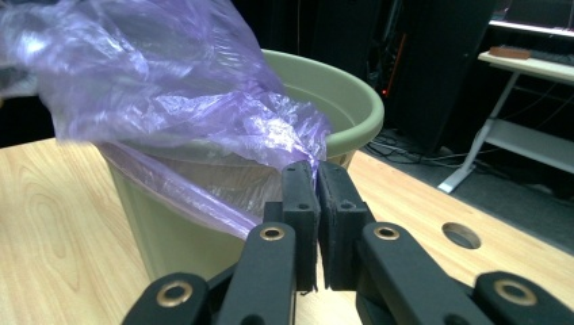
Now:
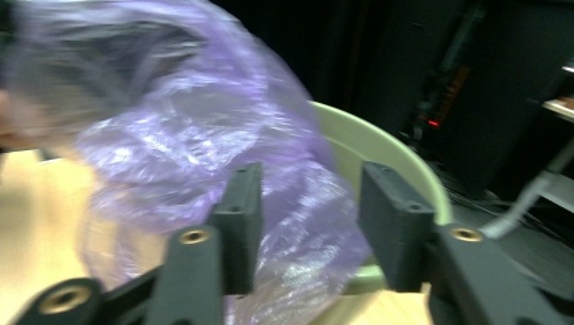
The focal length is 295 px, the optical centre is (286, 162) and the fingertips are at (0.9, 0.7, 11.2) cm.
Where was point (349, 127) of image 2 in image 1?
[303, 69]
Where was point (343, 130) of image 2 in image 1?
[296, 73]
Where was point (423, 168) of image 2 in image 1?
[370, 92]
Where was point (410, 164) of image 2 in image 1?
[360, 89]
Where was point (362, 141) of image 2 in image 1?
[316, 81]
